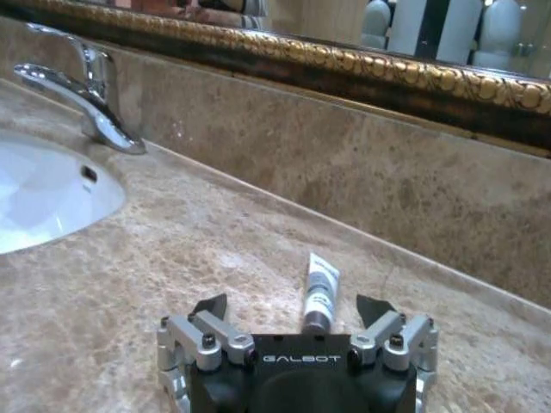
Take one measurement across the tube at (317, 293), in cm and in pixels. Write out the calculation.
Physical size: about 2.7 cm
Opposite edges: (305, 292), (337, 295)
Size in the image = sqrt((337 - 305)^2 + (295 - 292)^2) = 32 px
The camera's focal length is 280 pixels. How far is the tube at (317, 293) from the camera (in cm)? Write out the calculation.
Depth = focal length * physical size / size in the image = 280 * 2.7 / 32 = 23.6 cm
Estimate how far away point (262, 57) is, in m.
0.42
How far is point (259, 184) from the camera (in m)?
0.46
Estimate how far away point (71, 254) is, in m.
0.23
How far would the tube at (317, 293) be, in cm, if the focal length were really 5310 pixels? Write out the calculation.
Depth = focal length * physical size / size in the image = 5310 * 2.7 / 32 = 448.0 cm
